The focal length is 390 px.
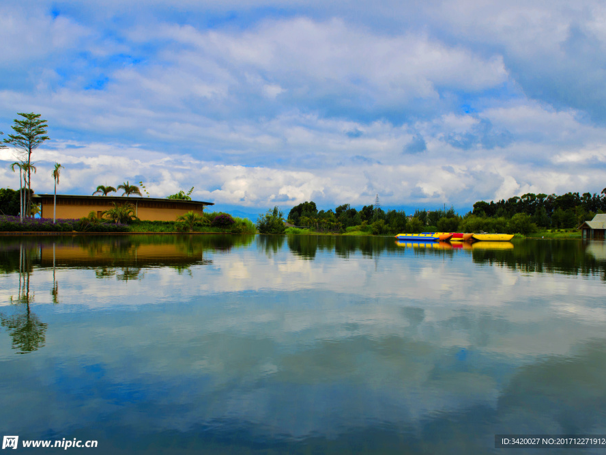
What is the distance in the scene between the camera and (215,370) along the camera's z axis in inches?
157

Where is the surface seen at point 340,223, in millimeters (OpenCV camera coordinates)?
(7029, -806, 73126)

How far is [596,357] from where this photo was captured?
4.59 meters

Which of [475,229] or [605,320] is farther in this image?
[475,229]

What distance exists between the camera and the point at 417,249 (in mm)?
25188

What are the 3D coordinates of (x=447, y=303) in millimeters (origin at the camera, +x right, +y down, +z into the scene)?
(2787, 1473, 7461)

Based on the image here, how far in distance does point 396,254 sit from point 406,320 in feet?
47.7

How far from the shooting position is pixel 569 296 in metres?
8.49

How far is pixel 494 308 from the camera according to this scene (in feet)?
23.2

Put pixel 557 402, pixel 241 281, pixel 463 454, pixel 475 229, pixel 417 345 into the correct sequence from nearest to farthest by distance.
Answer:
pixel 463 454
pixel 557 402
pixel 417 345
pixel 241 281
pixel 475 229

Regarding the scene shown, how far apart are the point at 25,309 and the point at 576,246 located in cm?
3914

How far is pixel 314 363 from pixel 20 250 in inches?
750

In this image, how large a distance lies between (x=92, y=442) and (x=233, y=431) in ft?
3.37

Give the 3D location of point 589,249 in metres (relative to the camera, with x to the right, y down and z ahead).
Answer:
(20.73, 1.62, 27.91)

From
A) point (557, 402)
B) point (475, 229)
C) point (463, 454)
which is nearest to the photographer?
point (463, 454)

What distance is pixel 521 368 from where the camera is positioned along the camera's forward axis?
4.23 m

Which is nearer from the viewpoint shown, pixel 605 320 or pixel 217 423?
pixel 217 423

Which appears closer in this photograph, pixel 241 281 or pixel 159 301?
pixel 159 301

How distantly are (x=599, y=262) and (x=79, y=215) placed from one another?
49.8 m

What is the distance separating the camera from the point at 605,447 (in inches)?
115

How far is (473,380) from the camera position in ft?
12.7

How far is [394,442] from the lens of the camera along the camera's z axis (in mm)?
2861

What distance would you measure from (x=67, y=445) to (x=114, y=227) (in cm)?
4311
